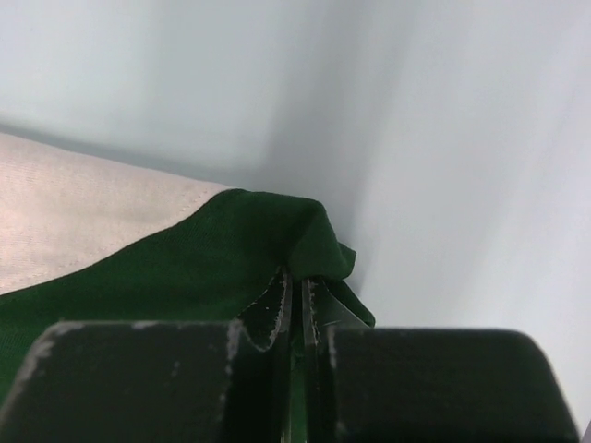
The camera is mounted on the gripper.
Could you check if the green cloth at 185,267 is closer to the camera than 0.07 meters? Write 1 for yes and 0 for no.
0

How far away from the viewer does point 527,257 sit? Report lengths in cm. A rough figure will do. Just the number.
20

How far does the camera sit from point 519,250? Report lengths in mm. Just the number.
196

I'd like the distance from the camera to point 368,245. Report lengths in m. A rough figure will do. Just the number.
0.18

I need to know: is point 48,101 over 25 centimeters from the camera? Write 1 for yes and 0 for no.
0

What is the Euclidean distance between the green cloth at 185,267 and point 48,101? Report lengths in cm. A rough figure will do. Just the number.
9

